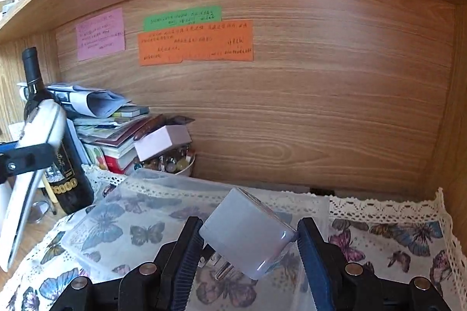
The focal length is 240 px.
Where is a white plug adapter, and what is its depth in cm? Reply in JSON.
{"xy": [247, 238], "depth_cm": 10.3}
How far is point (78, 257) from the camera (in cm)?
24.9
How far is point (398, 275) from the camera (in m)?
0.224
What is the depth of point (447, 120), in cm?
27.1
